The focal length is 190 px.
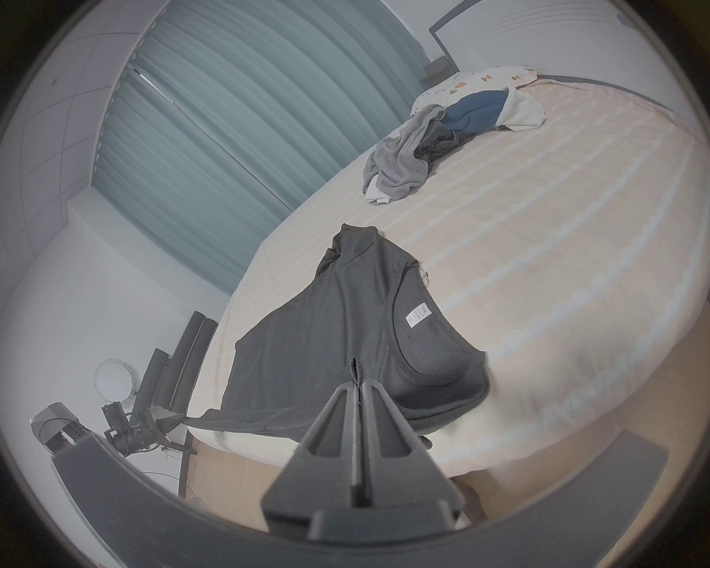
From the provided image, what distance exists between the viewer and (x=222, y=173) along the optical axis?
4.512ft

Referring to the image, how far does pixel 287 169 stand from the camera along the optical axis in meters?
1.424

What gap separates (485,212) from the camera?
24.9cm

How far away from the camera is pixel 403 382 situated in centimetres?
18.8

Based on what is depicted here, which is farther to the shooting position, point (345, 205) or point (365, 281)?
point (345, 205)

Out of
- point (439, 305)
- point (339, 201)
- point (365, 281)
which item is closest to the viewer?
point (439, 305)

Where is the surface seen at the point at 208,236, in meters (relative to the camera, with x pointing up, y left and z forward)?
(0.550, 1.672, 1.811)

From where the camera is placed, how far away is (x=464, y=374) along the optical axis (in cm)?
15.7

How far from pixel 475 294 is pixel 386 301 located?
0.122 metres

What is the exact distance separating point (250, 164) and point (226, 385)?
1.681 m

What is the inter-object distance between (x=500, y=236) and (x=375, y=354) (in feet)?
0.738

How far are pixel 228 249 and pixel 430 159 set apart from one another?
2289 millimetres

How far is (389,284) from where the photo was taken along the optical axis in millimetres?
298

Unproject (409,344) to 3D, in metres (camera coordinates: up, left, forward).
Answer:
(-0.071, -0.064, 0.219)

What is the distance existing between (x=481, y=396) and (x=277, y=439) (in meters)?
0.315

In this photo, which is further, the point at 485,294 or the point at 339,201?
the point at 339,201

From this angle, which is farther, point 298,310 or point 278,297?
point 278,297

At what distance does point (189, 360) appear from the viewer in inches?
64.76

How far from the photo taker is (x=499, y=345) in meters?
0.153

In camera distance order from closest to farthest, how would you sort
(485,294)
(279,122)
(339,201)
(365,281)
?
1. (485,294)
2. (365,281)
3. (339,201)
4. (279,122)

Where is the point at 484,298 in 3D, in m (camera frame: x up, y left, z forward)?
(-0.015, -0.144, 0.189)

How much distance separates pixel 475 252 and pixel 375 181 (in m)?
0.356

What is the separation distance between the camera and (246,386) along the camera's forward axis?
1.329ft
